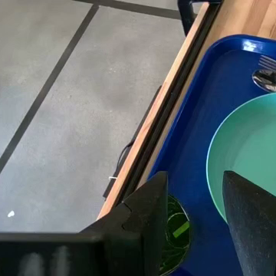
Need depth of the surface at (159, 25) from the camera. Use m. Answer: 1.777 meters
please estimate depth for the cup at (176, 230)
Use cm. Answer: 25.7 centimeters
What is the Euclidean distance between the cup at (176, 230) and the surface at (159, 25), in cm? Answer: 177.2 centimeters
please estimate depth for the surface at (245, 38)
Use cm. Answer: 46.4 centimeters
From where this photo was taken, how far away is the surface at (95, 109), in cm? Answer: 170.7 centimeters
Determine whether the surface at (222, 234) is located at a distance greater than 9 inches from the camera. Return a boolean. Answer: true
